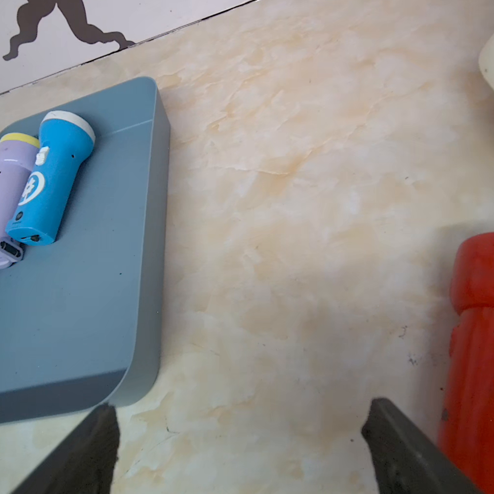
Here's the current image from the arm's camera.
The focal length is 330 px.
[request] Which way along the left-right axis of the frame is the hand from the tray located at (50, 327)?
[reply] Right.
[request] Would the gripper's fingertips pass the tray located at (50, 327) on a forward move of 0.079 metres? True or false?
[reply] False.
